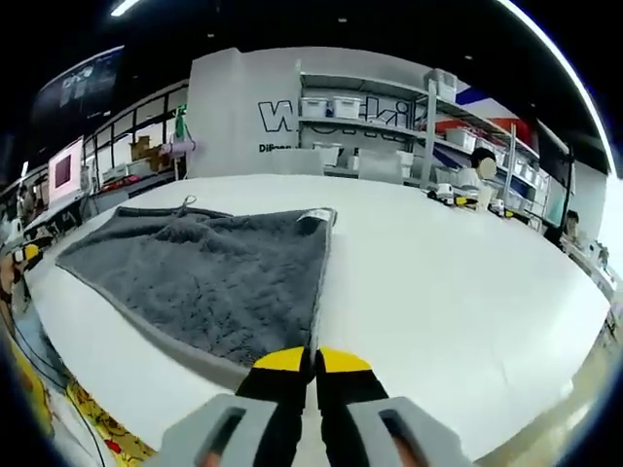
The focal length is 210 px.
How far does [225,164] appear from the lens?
2.553 metres

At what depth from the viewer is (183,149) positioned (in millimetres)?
1940

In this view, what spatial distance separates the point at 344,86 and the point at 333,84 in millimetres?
151

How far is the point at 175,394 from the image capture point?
0.104 meters

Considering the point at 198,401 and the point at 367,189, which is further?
the point at 367,189

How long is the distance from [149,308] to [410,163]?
97.27 inches

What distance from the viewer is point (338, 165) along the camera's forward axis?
8.389 ft

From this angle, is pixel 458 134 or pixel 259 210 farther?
pixel 458 134

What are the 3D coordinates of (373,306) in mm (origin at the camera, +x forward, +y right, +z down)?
(217, 68, 64)

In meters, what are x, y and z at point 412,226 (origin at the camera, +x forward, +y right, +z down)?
(0.464, 0.246, -0.060)

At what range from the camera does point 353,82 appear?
5.651ft

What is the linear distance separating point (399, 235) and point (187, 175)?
124.01 inches

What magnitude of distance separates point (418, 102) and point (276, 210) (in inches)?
113.31

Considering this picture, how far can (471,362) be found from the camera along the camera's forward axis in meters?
0.135

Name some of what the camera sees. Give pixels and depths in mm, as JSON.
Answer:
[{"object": "tabletop", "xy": [457, 292], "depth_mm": 237}]

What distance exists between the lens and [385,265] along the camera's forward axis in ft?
0.978

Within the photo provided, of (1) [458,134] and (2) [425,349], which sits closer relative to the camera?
(2) [425,349]

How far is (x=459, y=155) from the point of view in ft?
7.507
